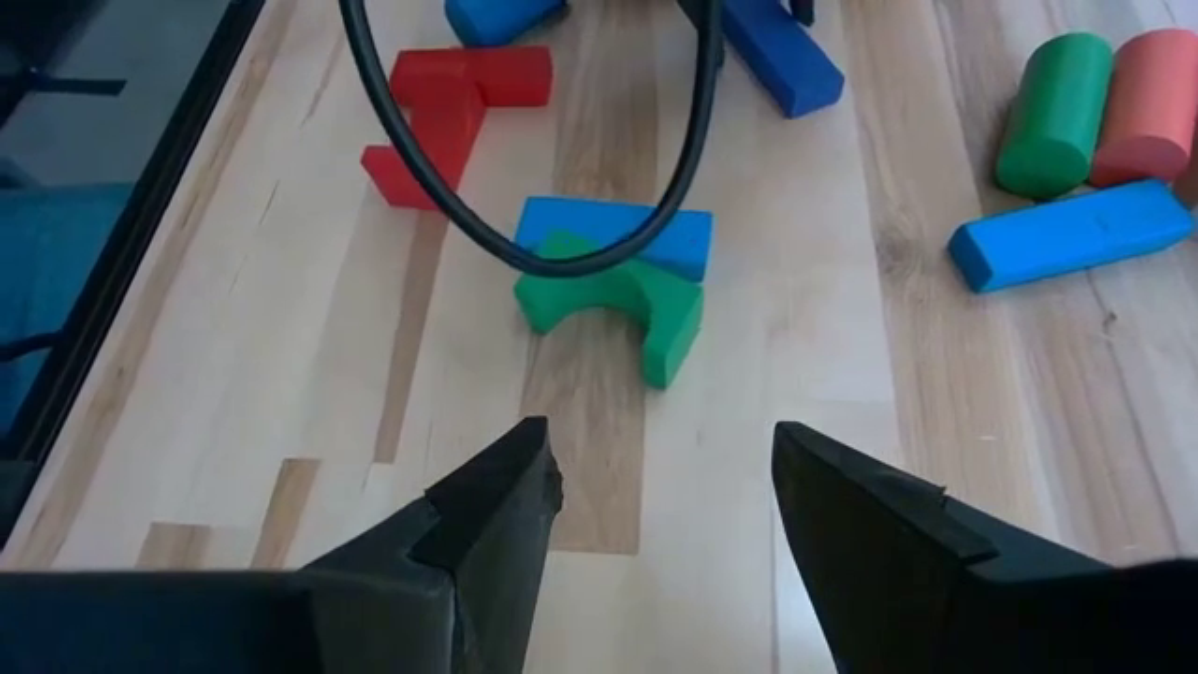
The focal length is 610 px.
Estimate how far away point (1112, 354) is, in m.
0.21
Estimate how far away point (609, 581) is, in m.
0.19
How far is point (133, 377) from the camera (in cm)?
24.7
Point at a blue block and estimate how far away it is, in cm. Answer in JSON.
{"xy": [1071, 234], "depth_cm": 21.7}
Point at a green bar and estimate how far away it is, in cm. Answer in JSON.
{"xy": [1045, 156], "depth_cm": 22.4}
